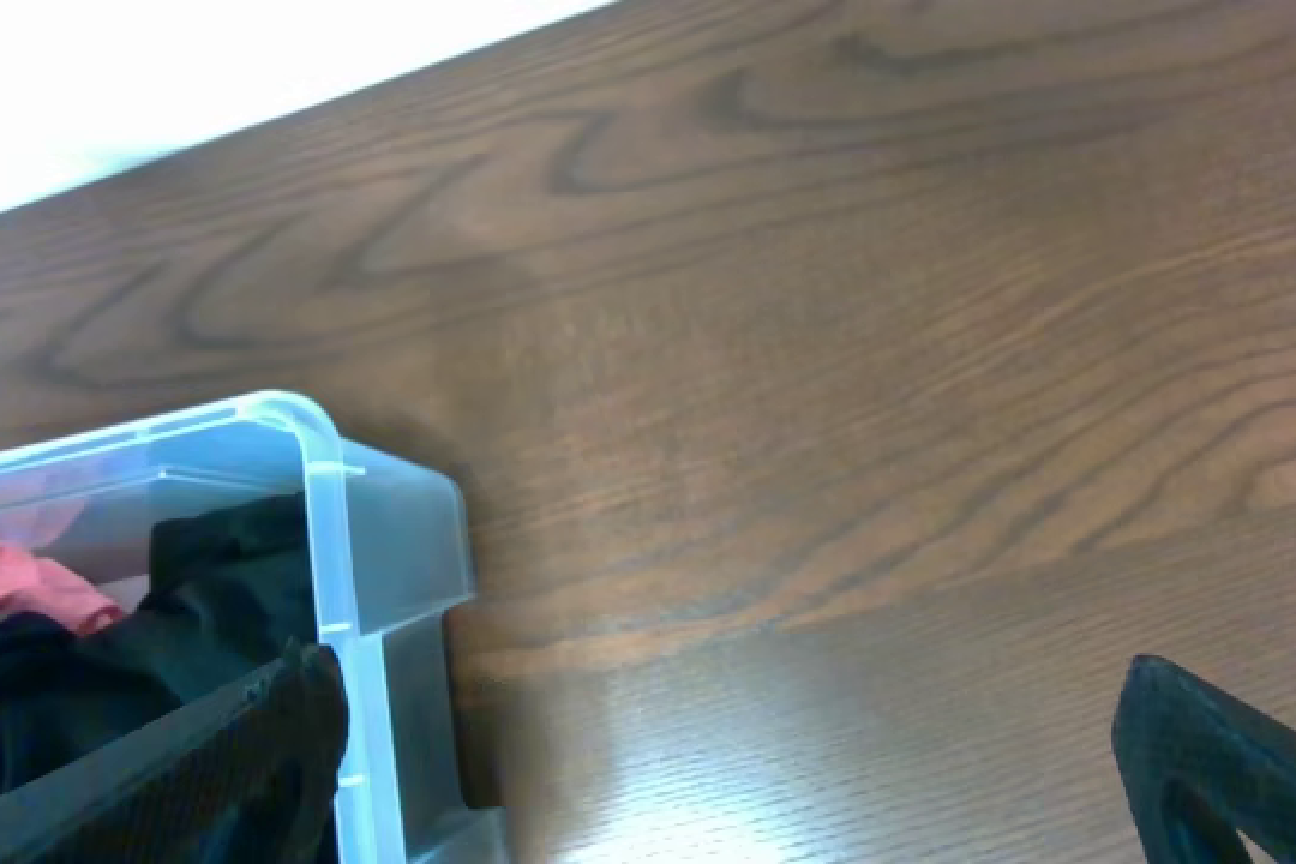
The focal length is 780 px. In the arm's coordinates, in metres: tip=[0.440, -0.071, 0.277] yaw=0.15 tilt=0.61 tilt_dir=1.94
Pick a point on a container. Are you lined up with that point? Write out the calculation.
Container: at (73, 495)
Spot straight below the gripper: (821, 599)
Error right in the picture ≈ -0.309 m
Error up in the picture ≈ 0.044 m
Picture right, in the arm's axes = (cos(yaw), sin(yaw)) = (cos(0.15), sin(0.15)) = (0.989, 0.149)
Picture up, in the arm's axes = (-sin(yaw), cos(yaw)) = (-0.149, 0.989)
Move = error right × picture right + error up × picture up = -0.309 × (0.989, 0.149) + 0.044 × (-0.149, 0.989) = (-0.312, -0.003) m
Target = tip + move = (0.440, -0.071) + (-0.312, -0.003) = (0.128, -0.074) m
Length of the move = √((-0.312)² + (-0.003)²) = 0.312 m
Lined up (within 0.02 m)? 0.312 ≥ 0.02, so no
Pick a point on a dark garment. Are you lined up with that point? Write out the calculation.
Dark garment: at (68, 692)
Spot straight below the gripper: (821, 599)
Error right in the picture ≈ -0.308 m
Error up in the picture ≈ -0.037 m
Picture right, in the arm's axes = (cos(yaw), sin(yaw)) = (cos(0.15), sin(0.15)) = (0.989, 0.149)
Picture up, in the arm's axes = (-sin(yaw), cos(yaw)) = (-0.149, 0.989)
Move = error right × picture right + error up × picture up = -0.308 × (0.989, 0.149) + (-0.037) × (-0.149, 0.989) = (-0.299, -0.082) m
Target = tip + move = (0.440, -0.071) + (-0.299, -0.082) = (0.141, -0.153) m
Length of the move = √((-0.299)² + (-0.082)²) = 0.310 m
Lined up (within 0.02 m)? 0.310 ≥ 0.02, so no
